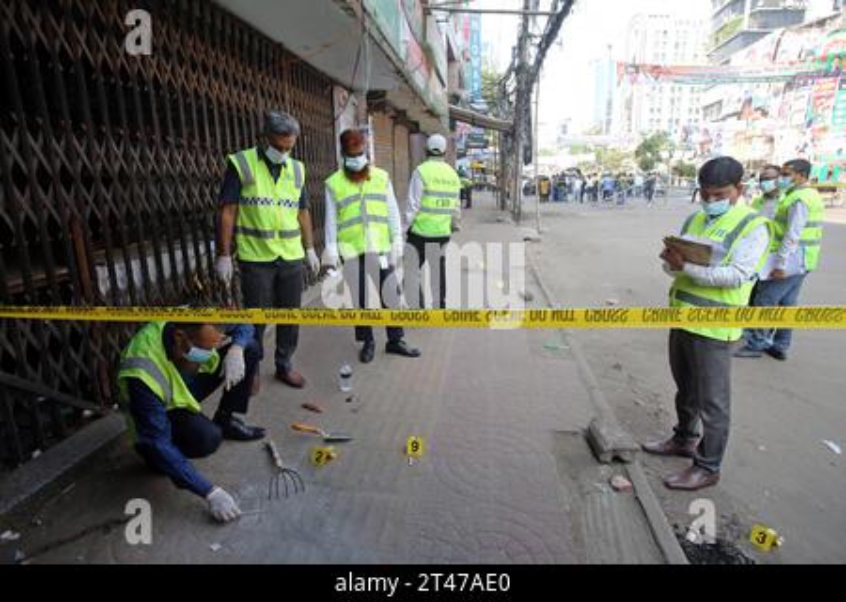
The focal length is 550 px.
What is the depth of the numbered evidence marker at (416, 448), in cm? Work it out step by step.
Edges: (413, 435), (413, 464)
True size across the view ~ 16.3 cm
Size in the image = 464 - 435 = 29 px
Depth = focal length * true size / size in the image = 550 * 16.3 / 29 = 309.1 cm
